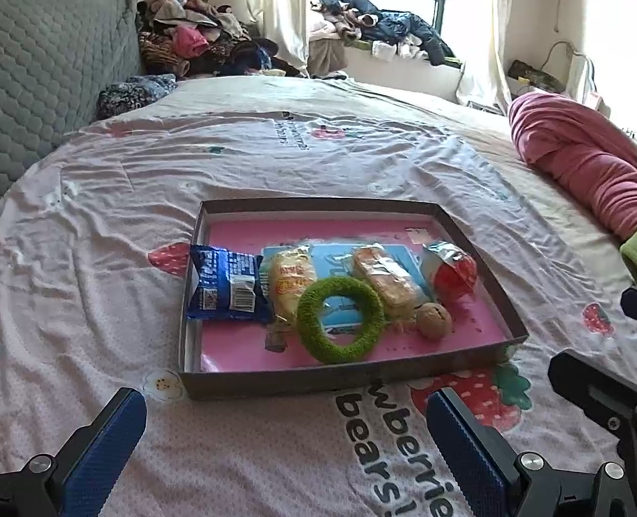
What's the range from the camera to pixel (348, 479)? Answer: 185 millimeters or so.
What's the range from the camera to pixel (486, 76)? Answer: 2228 millimeters or so.
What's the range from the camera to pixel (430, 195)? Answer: 497 millimeters or so.
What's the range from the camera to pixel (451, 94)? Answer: 2608 millimeters or so.
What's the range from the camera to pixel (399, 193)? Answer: 484 millimeters or so.
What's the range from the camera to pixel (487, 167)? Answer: 658 millimeters or so.
